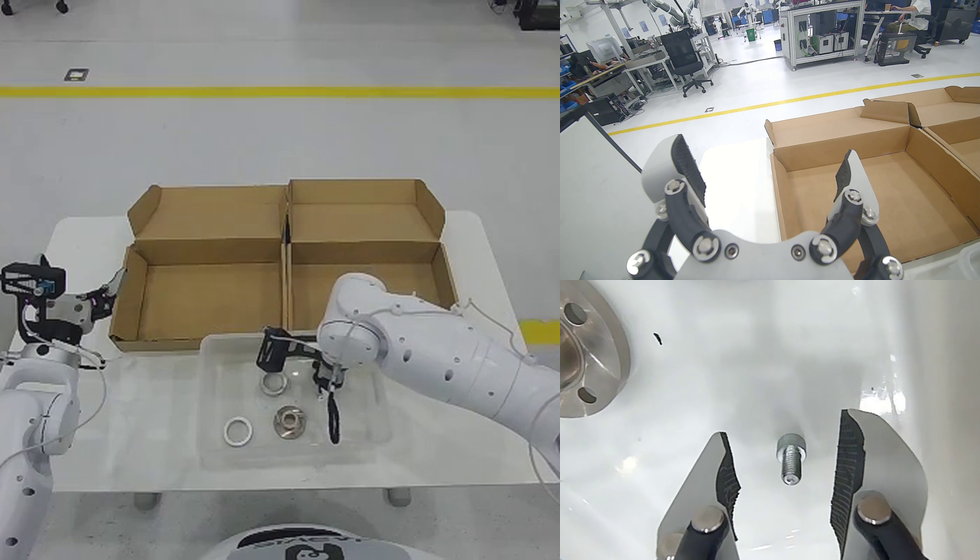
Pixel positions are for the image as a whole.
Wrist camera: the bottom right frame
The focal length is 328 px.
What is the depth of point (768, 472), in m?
0.154
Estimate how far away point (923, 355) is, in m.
0.115
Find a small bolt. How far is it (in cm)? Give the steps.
Location: (788, 460)
Edges: (791, 433), (791, 485)
Apparent size = 485 - 433 = 52 px
True size ≈ 2.2 cm
Distance = focal length * true size / apparent size = 328 * 2.2 / 52 = 13.9 cm
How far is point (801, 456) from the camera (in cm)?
14.1
